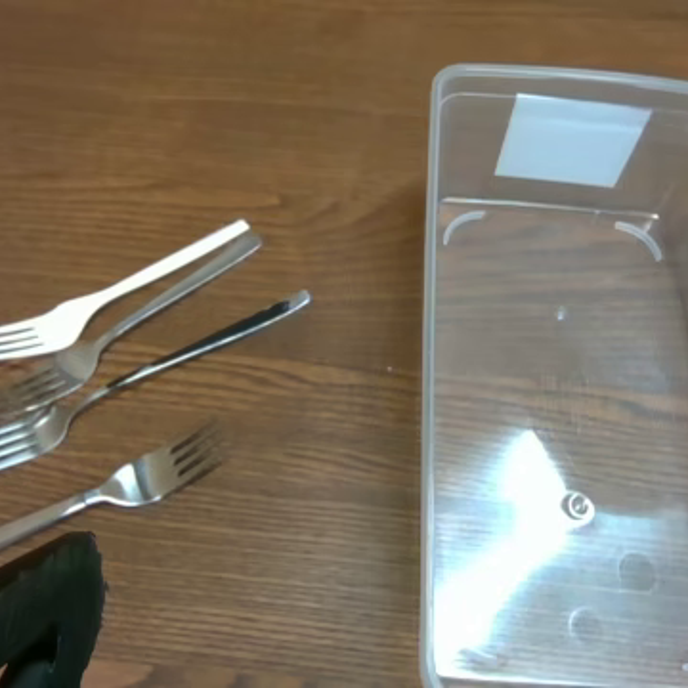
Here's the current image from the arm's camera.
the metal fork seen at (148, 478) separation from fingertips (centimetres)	25.8
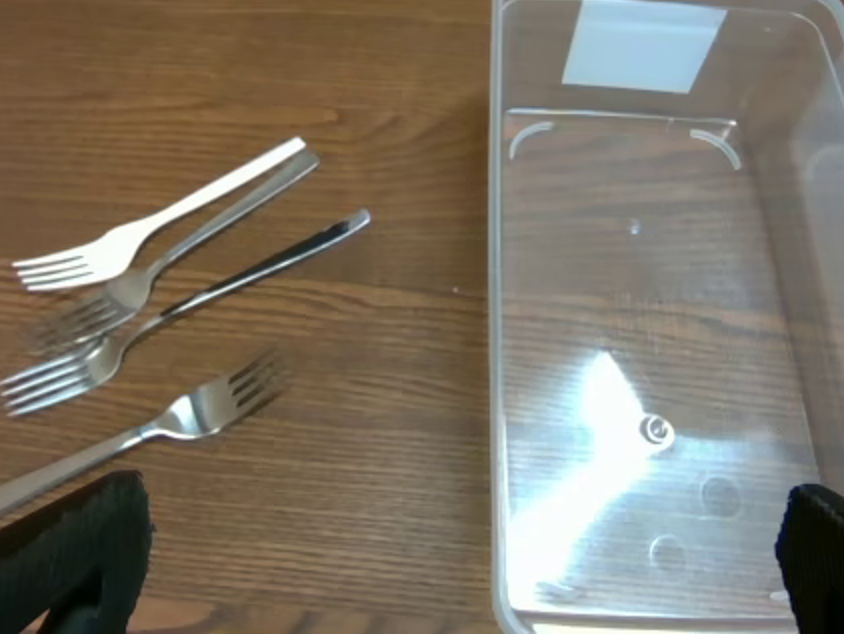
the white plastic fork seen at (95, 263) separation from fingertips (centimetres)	32.6
